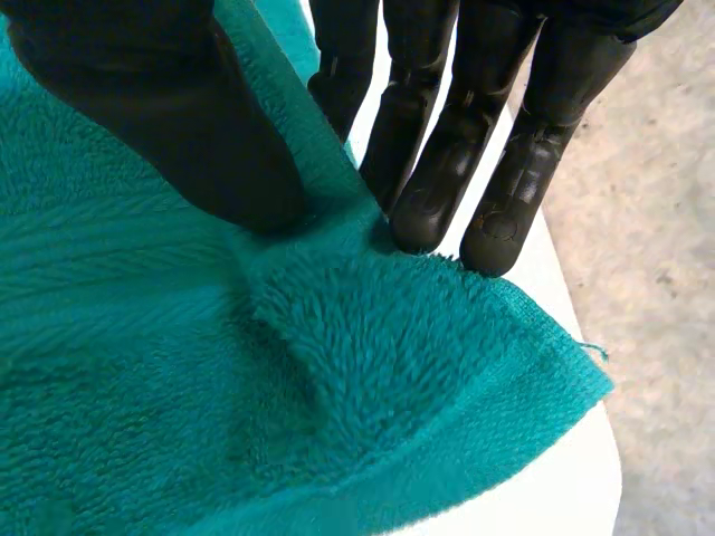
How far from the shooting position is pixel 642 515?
56.8 cm

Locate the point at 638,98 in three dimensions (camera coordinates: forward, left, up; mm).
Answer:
(489, -320, 186)

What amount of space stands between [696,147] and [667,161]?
0.090 feet

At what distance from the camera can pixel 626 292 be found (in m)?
0.53

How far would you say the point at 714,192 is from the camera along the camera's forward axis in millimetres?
465

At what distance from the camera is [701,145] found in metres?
0.46

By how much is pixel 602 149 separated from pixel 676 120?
0.07 m

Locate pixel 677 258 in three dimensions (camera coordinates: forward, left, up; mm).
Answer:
(494, -367, 7)

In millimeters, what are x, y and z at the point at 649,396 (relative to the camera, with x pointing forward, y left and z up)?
(538, -365, -164)

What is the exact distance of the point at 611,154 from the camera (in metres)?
0.52

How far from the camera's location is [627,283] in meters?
0.53

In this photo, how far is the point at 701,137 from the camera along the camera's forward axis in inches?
18.22

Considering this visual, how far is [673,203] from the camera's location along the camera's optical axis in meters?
0.49

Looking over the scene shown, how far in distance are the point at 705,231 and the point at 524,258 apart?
190mm

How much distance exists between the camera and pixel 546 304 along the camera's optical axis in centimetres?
52.6

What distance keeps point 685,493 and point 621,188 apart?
1.251 ft

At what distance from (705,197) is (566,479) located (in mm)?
336
